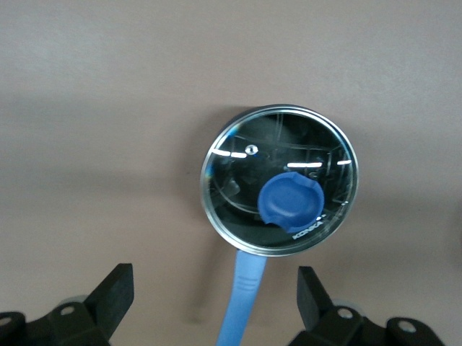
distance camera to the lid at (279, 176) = 25.1 centimeters
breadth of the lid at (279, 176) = 17.2 centimeters
